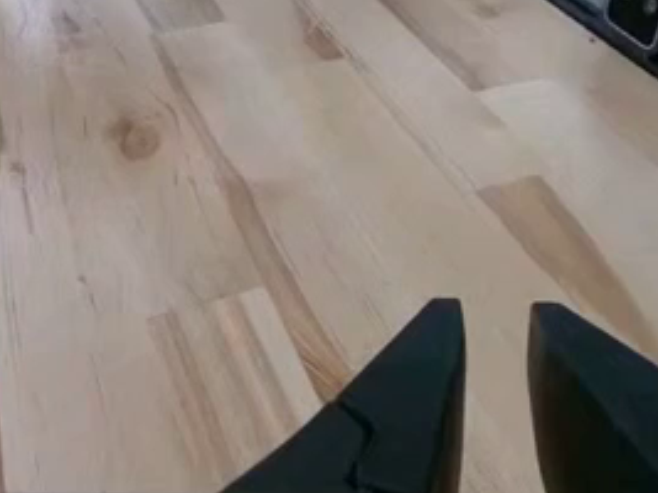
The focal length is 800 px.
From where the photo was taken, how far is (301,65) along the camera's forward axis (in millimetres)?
411

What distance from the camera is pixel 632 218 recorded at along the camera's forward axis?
12.13 inches

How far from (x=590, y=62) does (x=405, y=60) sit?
98mm

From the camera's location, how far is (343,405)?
2.99 inches

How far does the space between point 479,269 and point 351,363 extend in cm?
6.3

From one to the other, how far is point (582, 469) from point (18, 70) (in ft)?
1.302

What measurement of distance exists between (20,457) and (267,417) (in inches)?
2.73

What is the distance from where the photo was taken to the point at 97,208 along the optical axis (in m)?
0.328

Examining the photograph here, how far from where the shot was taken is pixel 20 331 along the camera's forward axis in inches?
10.96

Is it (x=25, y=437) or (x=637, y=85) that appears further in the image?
(x=637, y=85)

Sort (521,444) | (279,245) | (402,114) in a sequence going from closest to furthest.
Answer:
(521,444) < (279,245) < (402,114)

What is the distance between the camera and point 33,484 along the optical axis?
0.769 feet

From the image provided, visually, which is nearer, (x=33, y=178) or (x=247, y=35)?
(x=33, y=178)

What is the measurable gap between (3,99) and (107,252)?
0.134 metres

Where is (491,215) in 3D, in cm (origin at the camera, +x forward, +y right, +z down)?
(31.3, 6.5, -1.2)

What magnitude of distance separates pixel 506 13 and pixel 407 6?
0.058 metres

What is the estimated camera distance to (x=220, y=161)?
34.9 cm

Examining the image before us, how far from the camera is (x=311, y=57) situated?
0.418 m

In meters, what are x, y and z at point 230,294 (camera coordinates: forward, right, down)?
(0.288, -0.033, 0.017)

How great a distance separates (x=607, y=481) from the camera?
7.3 centimetres

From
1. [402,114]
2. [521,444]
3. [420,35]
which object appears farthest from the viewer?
[420,35]

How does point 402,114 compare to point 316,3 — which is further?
point 316,3

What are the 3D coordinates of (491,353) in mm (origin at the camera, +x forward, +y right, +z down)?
(260, 54, 35)
